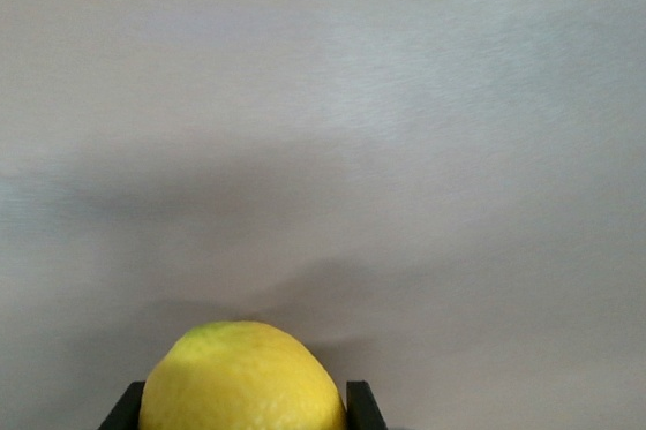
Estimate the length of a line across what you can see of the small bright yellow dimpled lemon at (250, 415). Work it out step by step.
True size ≈ 6.1 cm
Edges: (140, 415), (345, 415)
Apparent size = 345 − 140 = 205 px
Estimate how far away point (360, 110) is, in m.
0.17
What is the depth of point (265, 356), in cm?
13.3
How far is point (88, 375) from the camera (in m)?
0.19
